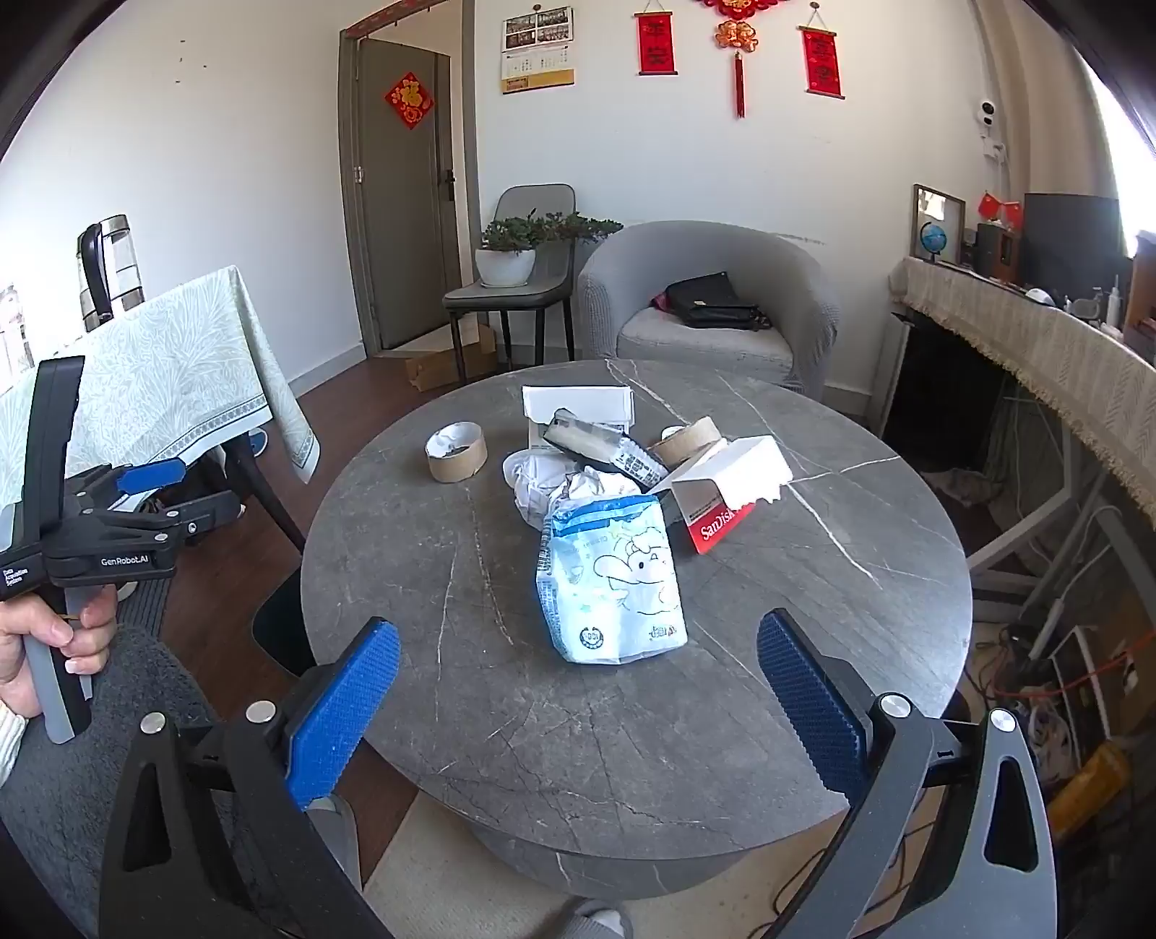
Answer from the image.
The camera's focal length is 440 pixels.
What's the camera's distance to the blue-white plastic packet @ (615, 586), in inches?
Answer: Roughly 7.8 in
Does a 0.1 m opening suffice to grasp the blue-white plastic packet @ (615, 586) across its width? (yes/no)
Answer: Yes
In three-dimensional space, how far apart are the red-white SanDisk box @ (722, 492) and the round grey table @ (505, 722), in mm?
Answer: Roughly 148 mm
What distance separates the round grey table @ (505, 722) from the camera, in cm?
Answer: Roughly 16.5 cm
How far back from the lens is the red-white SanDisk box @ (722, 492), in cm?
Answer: Roughly 21.3 cm
